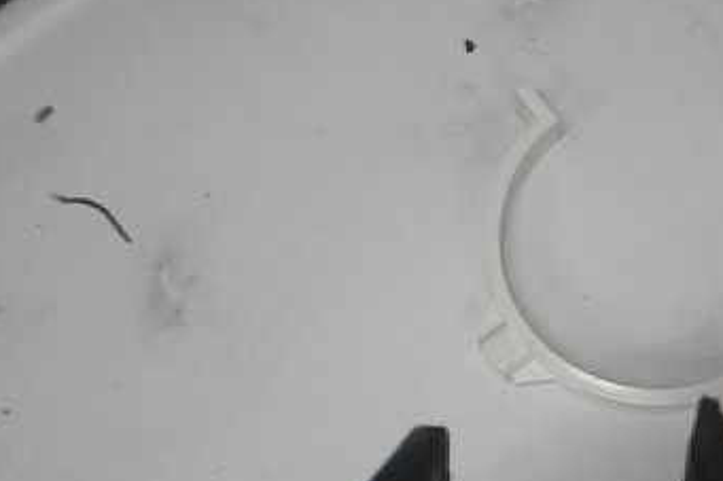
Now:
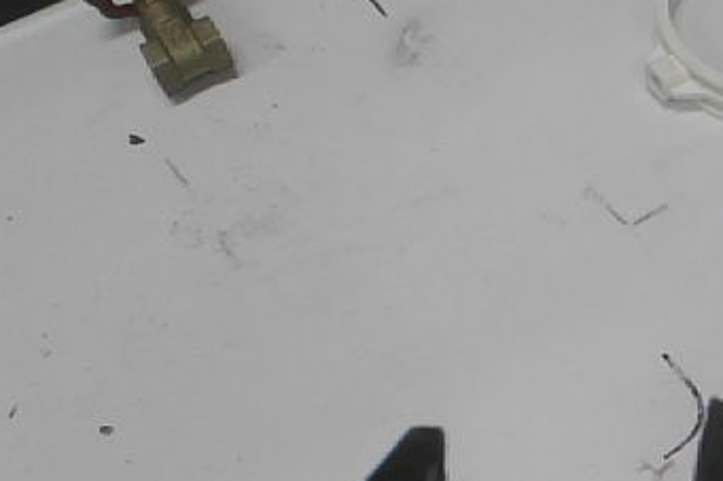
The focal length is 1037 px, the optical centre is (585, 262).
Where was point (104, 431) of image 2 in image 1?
out of view
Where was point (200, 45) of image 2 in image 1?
out of view
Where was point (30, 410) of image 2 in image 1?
out of view
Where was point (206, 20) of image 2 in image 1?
out of view
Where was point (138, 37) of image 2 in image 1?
out of view
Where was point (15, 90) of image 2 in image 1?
out of view
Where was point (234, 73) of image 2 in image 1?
out of view
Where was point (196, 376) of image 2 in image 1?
out of view
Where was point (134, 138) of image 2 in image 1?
out of view
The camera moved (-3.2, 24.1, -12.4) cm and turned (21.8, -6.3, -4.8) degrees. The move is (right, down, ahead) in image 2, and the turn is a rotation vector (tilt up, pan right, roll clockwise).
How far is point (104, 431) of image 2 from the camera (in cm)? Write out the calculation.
Match in image 1: out of view, so can't triangulate
Depth by eye ~ 37.4 cm
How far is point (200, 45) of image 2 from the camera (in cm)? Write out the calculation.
Match in image 1: out of view, so can't triangulate
Depth by eye ~ 45.9 cm
